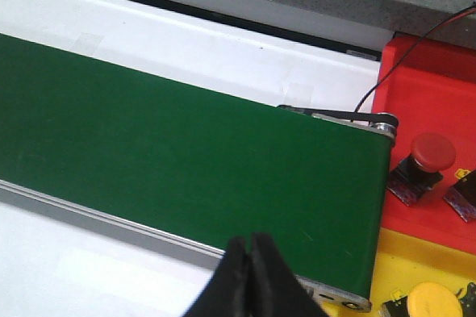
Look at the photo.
lateral/vertical alignment correction for the yellow button at (434, 308)
Round it. Use a full sentence. In the plane perpendicular to the gripper's axis, the tool must move to align with the yellow button at (434, 308) by 0.13 metres to the right and 0.13 metres down.
Side offset from my fingertips to the red tray at (448, 89)? Round it. Use a full sentence. With respect to the gripper tips, the lateral displacement of the red tray at (448, 89) is 0.24 metres to the right.
How far the fingers are from the yellow tray at (408, 260)? Round it. Use a full sentence. The straight-line distance between the gripper tips and the yellow tray at (408, 260) is 0.30 metres.
By how much should the gripper move forward to bring its tips level with the red tray at (448, 89)? Round it. Use a full sentence. To be level with the red tray at (448, 89), the gripper must still advance 0.38 metres.
How far past the fingertips, in the pointing direction, is the yellow button at (434, 308)? Round it. Use a full sentence. Along the gripper's pointing direction, the yellow button at (434, 308) lies ahead of the fingertips by 0.13 metres.
